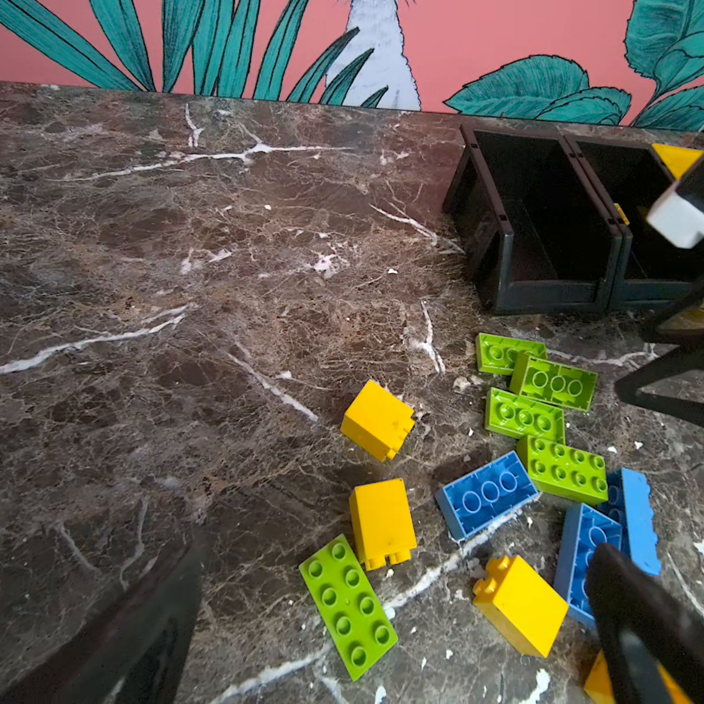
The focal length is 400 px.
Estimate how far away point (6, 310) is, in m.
0.285
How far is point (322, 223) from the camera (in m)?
0.395
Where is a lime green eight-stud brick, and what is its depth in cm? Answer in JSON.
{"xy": [347, 603], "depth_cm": 23.2}
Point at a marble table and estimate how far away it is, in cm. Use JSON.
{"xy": [82, 274], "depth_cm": 31.2}
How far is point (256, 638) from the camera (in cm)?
22.4
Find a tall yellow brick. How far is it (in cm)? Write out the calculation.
Pixel: (382, 518)
Opposite edges: (353, 531), (411, 518)
Apparent span = sqrt((411 - 353)**2 + (531 - 518)**2) = 59 px
True span ~ 3.6 cm
Distance from the camera = focal length * true span / apparent span = 400 * 3.6 / 59 = 24.4 cm
